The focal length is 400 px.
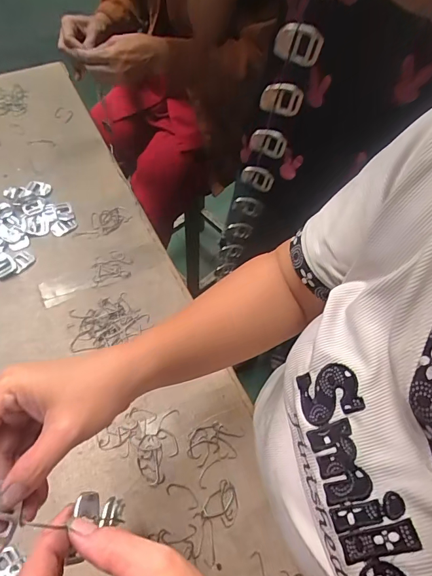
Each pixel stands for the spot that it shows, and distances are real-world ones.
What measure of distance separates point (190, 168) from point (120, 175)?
175mm

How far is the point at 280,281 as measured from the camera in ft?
1.223

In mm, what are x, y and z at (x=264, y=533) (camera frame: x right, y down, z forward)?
(51, 261, 425)

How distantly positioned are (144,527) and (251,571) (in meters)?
0.119

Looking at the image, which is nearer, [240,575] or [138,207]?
[240,575]

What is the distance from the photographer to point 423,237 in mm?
235

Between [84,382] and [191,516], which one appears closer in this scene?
[84,382]

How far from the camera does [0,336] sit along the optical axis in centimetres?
53.2

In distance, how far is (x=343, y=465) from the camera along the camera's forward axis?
10.12 inches

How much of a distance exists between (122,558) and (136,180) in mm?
750

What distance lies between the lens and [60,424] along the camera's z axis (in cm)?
24.5

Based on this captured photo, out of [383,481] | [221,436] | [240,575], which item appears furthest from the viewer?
[221,436]

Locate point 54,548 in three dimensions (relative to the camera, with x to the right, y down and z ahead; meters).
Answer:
(-0.085, 0.136, 0.209)

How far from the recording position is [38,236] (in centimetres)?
62.0

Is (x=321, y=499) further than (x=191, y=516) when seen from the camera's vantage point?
No

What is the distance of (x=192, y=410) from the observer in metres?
0.492

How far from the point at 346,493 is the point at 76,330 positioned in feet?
1.325

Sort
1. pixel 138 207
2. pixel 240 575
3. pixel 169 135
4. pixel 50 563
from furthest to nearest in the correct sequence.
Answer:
1. pixel 169 135
2. pixel 138 207
3. pixel 240 575
4. pixel 50 563

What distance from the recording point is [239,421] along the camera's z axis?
488mm

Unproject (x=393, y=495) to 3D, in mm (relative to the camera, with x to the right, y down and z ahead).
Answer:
(103, 121, 232)

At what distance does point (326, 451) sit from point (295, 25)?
1.075 feet

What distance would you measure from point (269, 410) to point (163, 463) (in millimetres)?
136

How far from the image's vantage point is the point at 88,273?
0.586m
